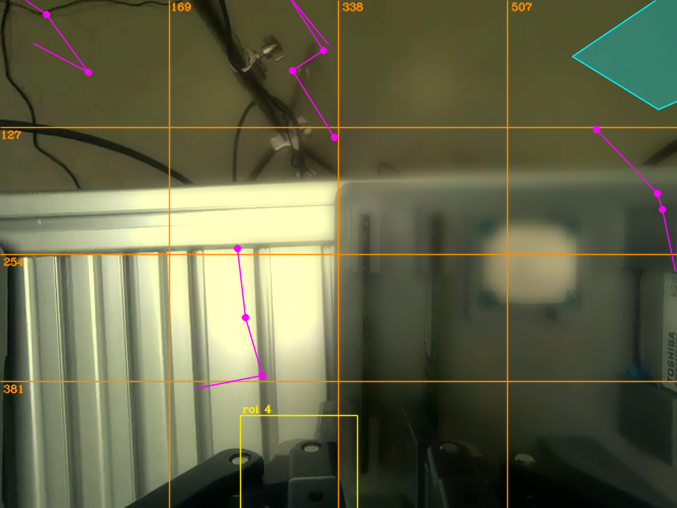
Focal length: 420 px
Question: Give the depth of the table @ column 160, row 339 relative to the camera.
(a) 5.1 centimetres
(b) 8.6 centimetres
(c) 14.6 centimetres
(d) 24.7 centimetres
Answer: d

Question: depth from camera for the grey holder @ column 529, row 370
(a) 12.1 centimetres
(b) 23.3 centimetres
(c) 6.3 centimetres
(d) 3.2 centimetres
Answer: b

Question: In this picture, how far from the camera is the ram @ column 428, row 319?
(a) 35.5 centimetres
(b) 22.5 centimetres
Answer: b

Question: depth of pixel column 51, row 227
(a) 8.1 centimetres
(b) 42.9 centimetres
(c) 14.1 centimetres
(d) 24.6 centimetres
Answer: d

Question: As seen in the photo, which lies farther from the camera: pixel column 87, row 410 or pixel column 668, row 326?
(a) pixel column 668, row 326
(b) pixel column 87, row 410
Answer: b

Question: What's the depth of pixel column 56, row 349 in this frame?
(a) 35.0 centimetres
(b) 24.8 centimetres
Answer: b

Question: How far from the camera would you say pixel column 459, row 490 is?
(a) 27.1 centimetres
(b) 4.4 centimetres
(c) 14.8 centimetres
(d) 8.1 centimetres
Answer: d

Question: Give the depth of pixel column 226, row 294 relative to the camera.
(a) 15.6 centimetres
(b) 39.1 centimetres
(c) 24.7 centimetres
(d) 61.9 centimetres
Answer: c

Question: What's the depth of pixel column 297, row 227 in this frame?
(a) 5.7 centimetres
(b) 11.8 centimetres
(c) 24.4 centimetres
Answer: c

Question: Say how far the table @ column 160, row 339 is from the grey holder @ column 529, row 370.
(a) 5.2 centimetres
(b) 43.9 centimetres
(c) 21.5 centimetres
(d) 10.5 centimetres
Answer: c

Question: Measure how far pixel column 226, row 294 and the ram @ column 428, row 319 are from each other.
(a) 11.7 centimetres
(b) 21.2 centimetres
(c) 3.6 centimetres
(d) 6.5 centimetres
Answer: a

